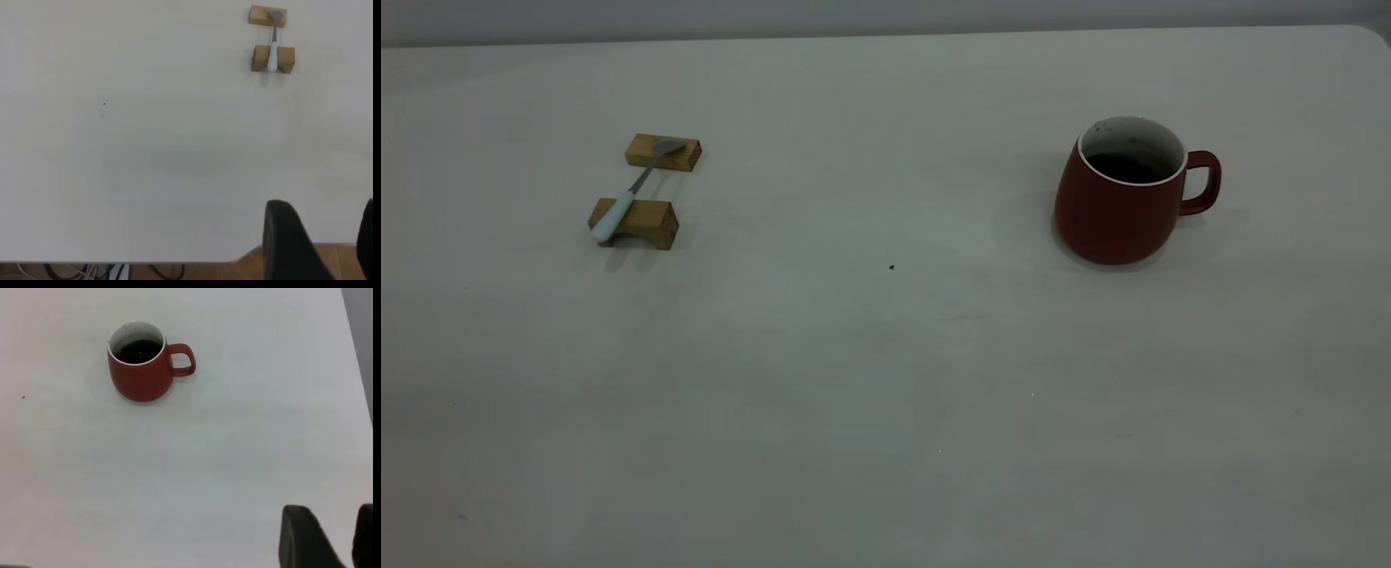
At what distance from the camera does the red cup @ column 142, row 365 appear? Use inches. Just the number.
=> 19
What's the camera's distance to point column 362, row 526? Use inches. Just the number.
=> 5
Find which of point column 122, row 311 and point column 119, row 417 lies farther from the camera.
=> point column 122, row 311
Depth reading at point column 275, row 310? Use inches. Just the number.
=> 26
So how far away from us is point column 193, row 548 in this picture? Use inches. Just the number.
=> 18
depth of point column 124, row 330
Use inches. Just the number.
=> 21
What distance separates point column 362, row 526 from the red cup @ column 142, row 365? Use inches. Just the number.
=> 16
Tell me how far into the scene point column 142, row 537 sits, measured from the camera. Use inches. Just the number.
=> 18
